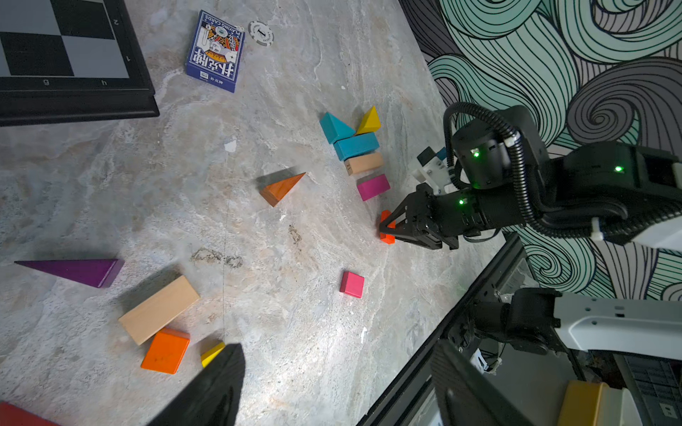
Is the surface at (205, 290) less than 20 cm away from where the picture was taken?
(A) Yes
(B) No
(B) No

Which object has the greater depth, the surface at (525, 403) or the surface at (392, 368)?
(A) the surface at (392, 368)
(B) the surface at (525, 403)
(B) the surface at (525, 403)

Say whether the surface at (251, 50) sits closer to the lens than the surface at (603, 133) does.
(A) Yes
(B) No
(A) Yes

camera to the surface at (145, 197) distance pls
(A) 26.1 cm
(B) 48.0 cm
(A) 26.1 cm

